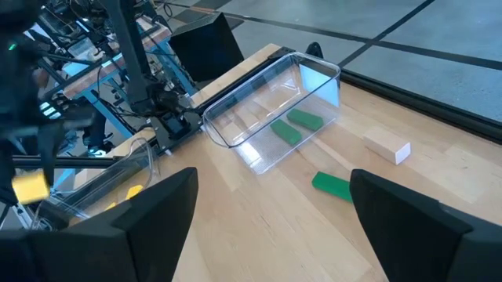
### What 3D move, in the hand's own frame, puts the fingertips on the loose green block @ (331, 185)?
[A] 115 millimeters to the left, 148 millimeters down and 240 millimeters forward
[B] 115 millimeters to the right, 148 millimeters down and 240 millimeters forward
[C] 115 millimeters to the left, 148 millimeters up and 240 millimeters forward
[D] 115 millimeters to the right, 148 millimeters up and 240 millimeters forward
[B] 115 millimeters to the right, 148 millimeters down and 240 millimeters forward

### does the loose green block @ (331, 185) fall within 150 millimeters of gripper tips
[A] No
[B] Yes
[A] No

